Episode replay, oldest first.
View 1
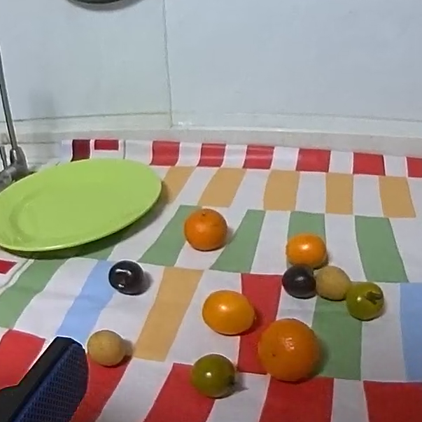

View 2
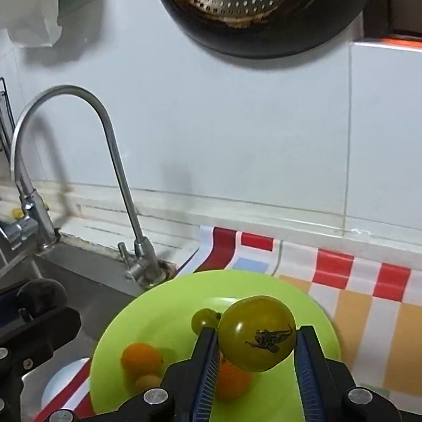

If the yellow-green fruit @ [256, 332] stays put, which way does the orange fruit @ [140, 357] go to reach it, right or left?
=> right
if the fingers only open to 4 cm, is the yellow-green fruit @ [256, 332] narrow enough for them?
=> Yes.
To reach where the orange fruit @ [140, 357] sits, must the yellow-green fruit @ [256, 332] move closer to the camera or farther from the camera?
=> farther
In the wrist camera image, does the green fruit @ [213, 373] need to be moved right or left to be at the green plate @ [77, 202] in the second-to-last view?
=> left
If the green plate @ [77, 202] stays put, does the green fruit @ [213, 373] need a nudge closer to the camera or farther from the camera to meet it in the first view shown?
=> farther
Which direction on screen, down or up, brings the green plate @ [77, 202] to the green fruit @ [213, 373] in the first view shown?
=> down
